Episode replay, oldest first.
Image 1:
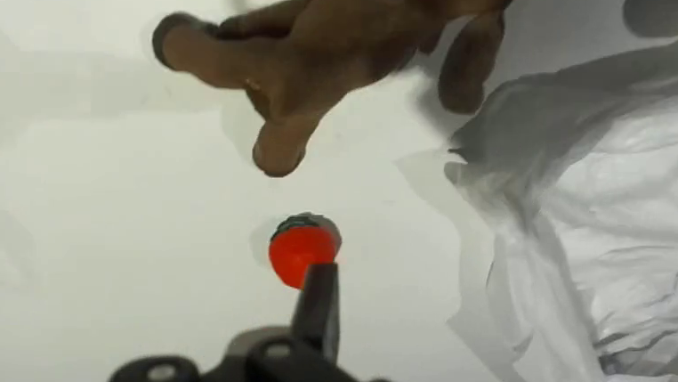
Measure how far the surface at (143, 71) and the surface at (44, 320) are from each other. 227 mm.
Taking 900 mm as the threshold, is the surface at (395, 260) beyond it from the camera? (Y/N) N.
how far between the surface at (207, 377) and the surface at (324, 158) 336 mm.
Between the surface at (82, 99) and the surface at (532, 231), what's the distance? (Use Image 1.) 295 mm.
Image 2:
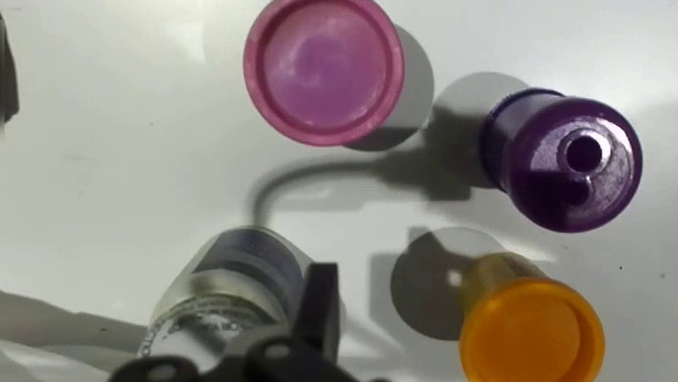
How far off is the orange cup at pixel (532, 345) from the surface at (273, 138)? 130 mm.
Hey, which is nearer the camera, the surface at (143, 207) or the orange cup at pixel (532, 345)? The orange cup at pixel (532, 345).
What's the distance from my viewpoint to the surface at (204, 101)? 267 mm.
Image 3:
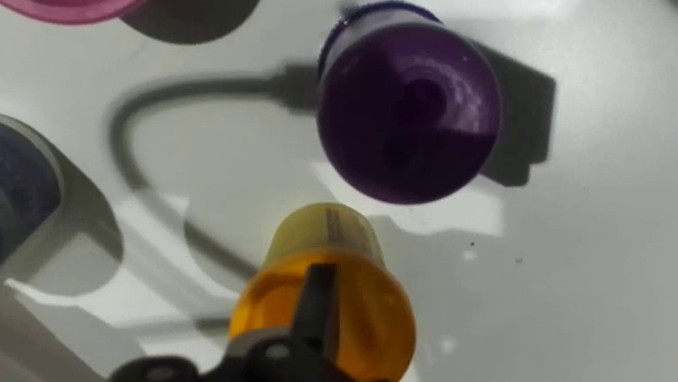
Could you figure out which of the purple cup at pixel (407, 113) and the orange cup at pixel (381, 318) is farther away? The orange cup.
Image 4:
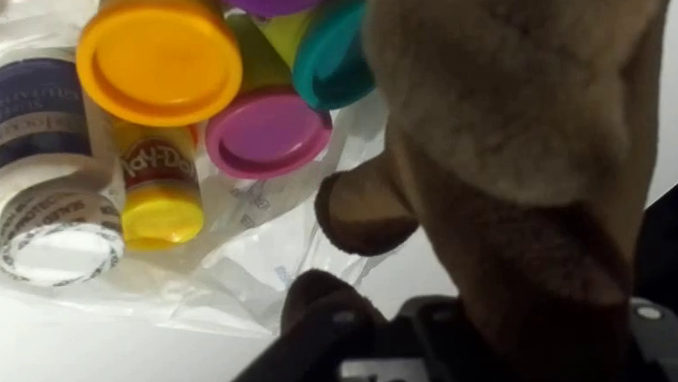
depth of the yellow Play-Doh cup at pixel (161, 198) 275 mm.
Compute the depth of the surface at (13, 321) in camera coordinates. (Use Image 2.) 291 mm.
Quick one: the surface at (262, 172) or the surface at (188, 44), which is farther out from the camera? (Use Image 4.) The surface at (262, 172).
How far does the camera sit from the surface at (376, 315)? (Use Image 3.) 180 mm.
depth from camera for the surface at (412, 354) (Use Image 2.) 290 mm.
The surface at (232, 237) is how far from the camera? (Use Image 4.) 307 mm.
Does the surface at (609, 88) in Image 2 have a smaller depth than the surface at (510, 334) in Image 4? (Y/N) N.
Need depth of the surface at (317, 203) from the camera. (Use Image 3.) 226 mm.
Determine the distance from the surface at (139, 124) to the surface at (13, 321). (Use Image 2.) 103 mm.
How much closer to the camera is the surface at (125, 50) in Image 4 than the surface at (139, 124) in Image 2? 60 mm.
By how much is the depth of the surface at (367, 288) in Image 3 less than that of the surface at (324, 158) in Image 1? 271 mm.
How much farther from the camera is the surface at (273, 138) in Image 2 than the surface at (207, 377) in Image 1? 153 mm.
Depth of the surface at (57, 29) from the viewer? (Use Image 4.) 253 mm.
